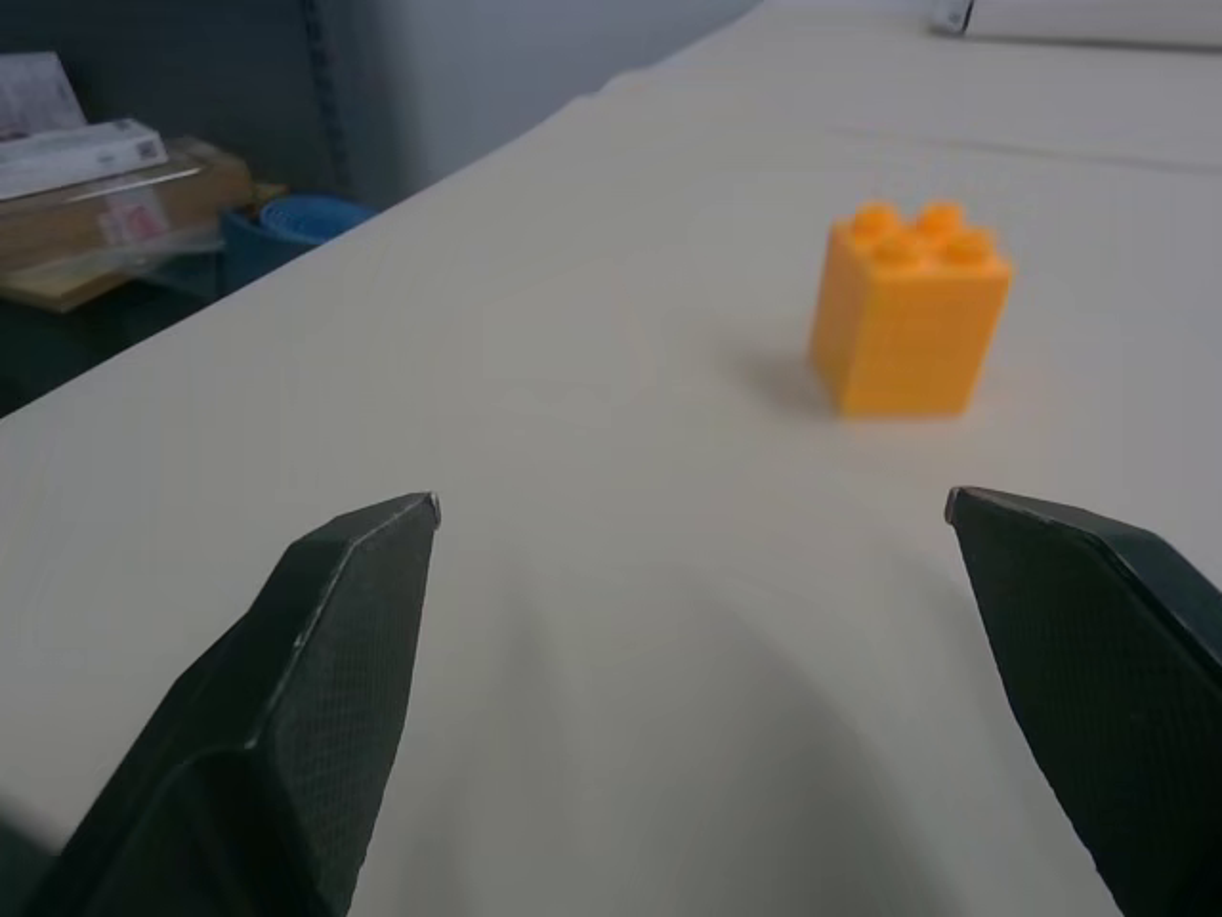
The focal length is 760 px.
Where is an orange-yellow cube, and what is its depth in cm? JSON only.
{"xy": [911, 310], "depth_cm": 16.9}
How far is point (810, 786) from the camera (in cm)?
10.6
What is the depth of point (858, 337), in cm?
17.5
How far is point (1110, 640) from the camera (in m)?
0.070
